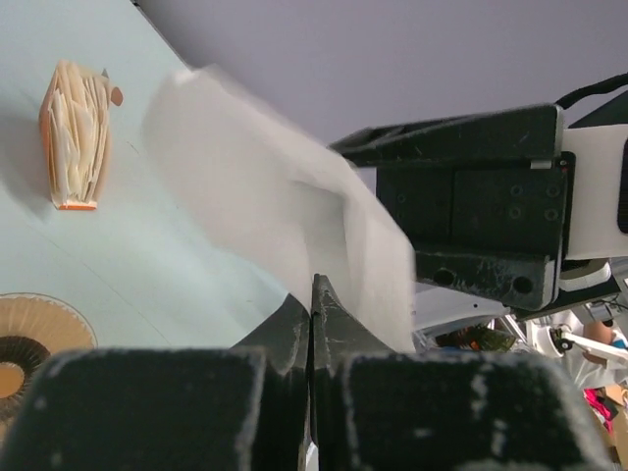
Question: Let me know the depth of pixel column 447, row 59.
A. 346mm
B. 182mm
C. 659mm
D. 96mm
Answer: C.

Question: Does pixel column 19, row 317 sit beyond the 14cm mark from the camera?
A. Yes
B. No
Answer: A.

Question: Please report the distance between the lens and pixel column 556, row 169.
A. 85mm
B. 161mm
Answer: B.

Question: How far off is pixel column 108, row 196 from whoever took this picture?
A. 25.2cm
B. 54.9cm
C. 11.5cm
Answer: B.

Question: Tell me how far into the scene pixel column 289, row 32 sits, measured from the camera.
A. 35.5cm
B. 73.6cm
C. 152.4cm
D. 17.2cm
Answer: B.

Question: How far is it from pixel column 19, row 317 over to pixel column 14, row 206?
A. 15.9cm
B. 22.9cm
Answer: B.

